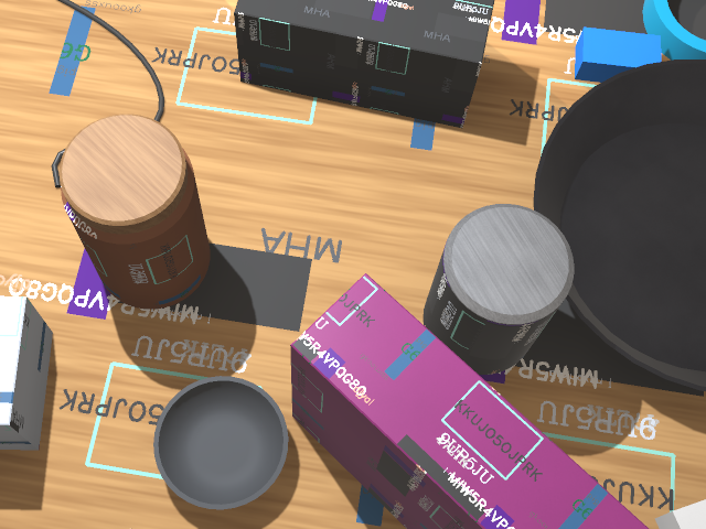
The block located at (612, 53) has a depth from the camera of 72.3 centimeters.
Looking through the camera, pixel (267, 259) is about 67.5 centimeters away.
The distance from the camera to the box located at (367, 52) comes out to 65.9 centimeters.
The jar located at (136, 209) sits 53.7 centimeters from the camera.
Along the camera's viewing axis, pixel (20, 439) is 58.7 centimeters out.
